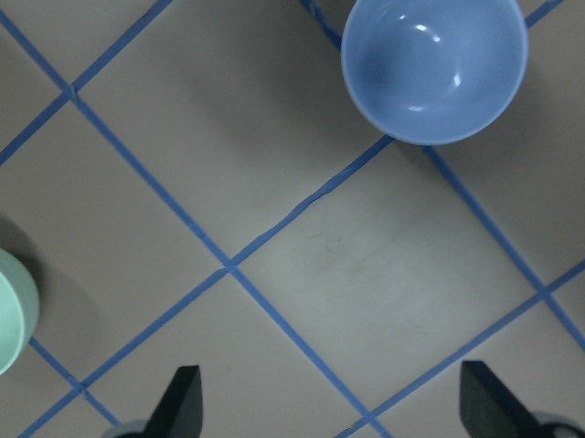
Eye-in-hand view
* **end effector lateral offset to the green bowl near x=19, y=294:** 273 millimeters left
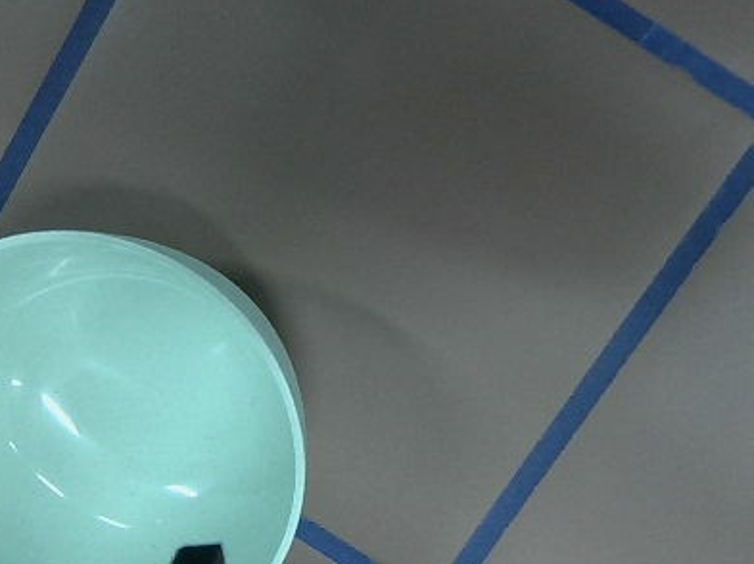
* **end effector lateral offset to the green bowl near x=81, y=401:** 140 millimeters left
